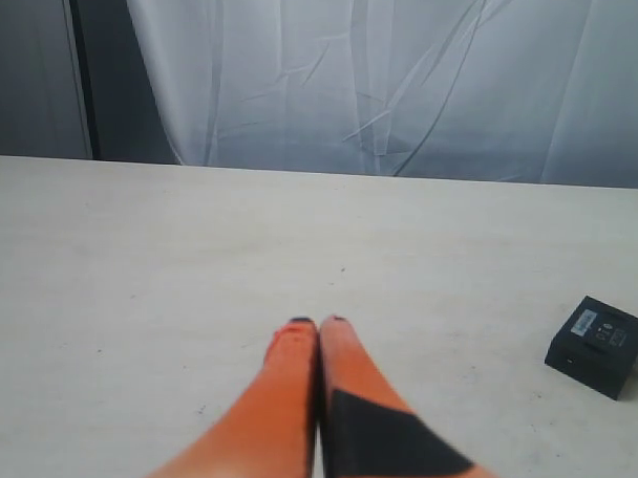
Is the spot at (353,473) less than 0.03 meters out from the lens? no
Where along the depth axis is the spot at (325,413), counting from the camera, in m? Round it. Estimated at 0.10 meters.
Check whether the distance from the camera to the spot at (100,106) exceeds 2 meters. no
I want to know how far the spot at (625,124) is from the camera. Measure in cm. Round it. Looks like 78 centimeters.
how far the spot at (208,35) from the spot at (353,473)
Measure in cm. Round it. That's roughly 71 centimeters.
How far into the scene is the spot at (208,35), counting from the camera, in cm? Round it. 69 centimeters, roughly.
